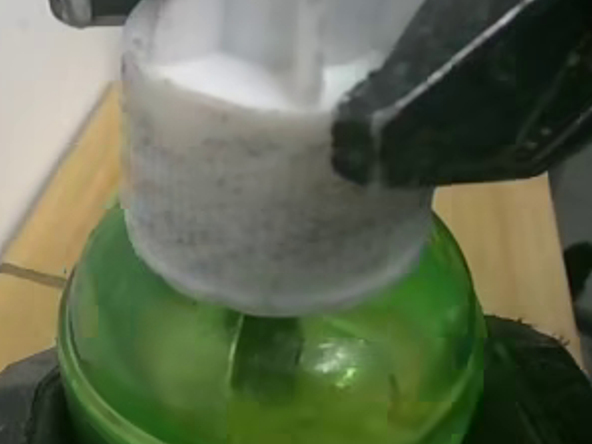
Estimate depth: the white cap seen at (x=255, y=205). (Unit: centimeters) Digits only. 5.8
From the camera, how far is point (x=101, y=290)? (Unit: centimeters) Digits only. 7.0
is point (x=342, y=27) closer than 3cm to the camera No
